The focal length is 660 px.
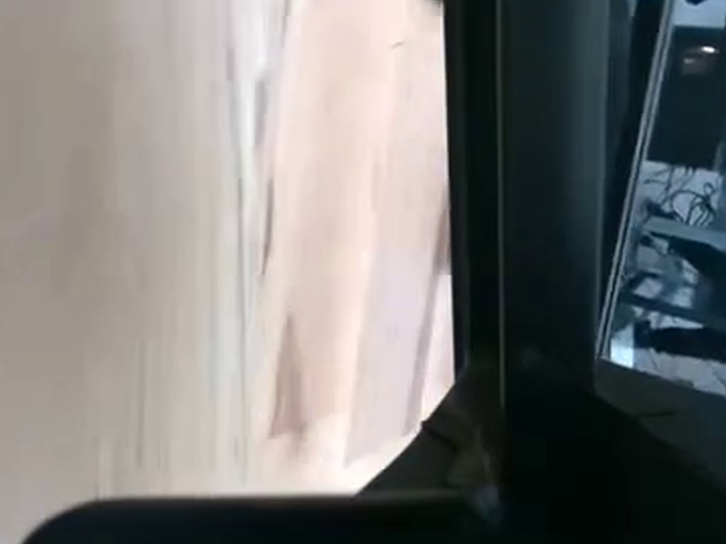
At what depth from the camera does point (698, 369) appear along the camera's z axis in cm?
253.9

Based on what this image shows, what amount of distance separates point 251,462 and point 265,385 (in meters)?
0.024

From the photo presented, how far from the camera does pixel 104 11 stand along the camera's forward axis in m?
0.135

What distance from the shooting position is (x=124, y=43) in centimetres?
14.0

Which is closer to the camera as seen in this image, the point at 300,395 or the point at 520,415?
the point at 520,415

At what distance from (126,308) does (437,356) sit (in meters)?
0.143

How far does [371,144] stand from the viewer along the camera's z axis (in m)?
0.205

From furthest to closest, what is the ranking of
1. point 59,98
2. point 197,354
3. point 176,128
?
point 197,354
point 176,128
point 59,98

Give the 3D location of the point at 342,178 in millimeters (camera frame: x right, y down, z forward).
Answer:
(-5, -28, 199)

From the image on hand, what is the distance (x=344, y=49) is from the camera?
0.186m

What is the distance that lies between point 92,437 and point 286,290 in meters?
0.062

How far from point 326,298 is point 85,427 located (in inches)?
3.02

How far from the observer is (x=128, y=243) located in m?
0.153

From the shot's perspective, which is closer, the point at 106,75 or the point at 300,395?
the point at 106,75

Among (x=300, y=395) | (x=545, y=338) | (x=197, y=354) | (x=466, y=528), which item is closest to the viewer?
(x=466, y=528)

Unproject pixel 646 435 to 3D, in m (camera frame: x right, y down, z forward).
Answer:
(0.026, 0.015, 0.058)

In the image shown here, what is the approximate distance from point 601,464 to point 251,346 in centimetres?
13.3

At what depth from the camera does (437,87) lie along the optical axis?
0.728 ft

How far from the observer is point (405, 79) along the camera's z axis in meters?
0.208

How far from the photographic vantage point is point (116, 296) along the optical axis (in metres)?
0.154

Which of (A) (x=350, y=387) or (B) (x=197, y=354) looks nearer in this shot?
(B) (x=197, y=354)

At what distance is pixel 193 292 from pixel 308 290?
0.041m

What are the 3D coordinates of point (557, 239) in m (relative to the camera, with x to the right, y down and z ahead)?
(0.021, -0.003, 0.069)
